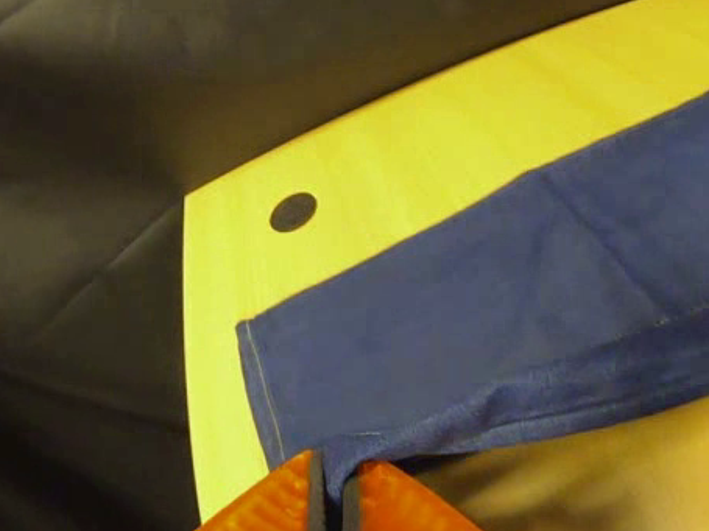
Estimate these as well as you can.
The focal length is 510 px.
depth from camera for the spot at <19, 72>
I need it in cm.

About 41.8cm from the camera.

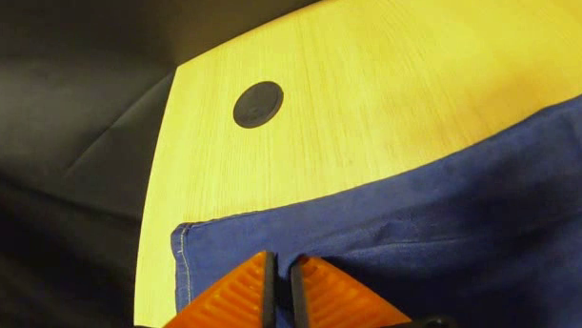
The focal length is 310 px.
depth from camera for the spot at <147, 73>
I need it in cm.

About 39.4cm from the camera.

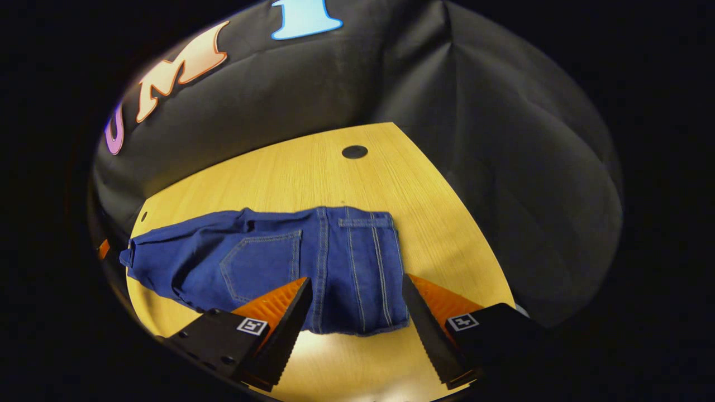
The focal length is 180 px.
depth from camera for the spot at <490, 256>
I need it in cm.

About 19.1cm from the camera.

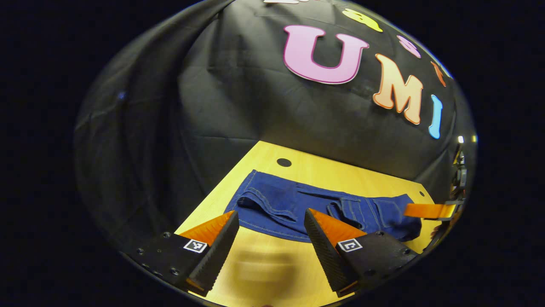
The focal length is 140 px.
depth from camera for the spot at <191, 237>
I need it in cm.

About 7.5cm from the camera.

